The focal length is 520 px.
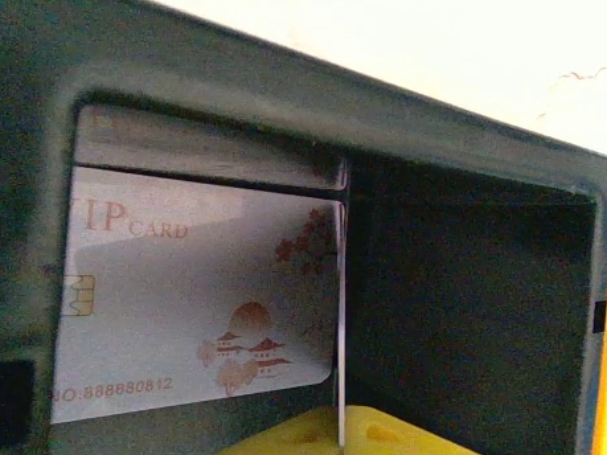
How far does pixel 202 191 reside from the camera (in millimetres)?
123

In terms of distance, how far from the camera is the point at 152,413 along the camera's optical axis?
0.121 metres

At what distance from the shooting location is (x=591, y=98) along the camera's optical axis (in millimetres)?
265

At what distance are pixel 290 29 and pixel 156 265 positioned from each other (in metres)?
0.077

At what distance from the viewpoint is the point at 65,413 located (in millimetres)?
109

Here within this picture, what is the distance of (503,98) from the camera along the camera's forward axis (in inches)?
8.50

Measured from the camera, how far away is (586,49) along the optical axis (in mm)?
260

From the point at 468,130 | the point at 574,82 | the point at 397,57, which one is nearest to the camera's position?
the point at 468,130

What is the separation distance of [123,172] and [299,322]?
0.198ft

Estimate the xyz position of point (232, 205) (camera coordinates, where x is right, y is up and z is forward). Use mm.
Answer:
(-17, 5, 128)

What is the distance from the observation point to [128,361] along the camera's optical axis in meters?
0.117

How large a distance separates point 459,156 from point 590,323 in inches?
1.90

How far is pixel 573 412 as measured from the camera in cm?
9.8

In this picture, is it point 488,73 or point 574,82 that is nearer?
point 488,73

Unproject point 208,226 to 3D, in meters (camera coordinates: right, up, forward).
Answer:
(-0.022, 0.000, 0.125)

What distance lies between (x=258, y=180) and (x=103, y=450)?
71mm

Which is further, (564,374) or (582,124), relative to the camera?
(582,124)

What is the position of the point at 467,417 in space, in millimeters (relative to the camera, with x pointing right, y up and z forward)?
(37, -43, 115)

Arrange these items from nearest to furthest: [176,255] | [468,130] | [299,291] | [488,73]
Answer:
[468,130], [176,255], [299,291], [488,73]

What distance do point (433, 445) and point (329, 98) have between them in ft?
0.167

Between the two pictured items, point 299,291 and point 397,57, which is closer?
point 299,291

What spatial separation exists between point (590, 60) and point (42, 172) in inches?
11.41

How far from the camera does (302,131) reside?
6.1 centimetres
